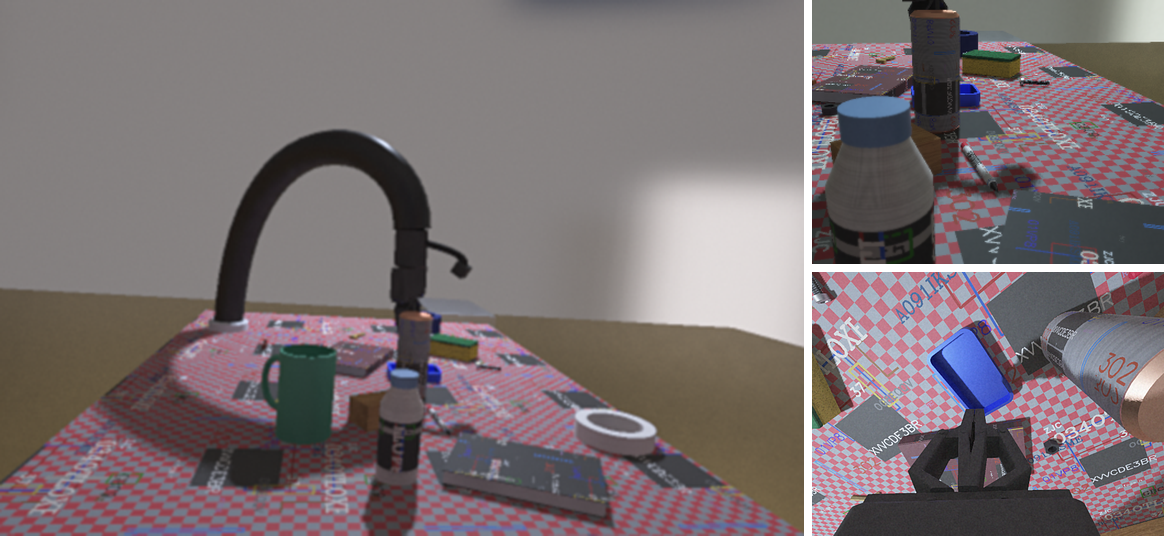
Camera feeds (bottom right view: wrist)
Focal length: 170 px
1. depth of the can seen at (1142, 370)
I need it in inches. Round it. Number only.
3
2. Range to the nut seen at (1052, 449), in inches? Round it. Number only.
10
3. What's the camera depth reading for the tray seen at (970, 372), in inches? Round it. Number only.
8
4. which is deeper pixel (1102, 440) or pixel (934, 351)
pixel (1102, 440)
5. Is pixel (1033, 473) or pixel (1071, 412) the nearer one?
pixel (1071, 412)
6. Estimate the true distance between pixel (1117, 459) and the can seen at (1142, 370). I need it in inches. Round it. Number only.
11
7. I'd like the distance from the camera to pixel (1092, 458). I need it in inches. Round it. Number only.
11
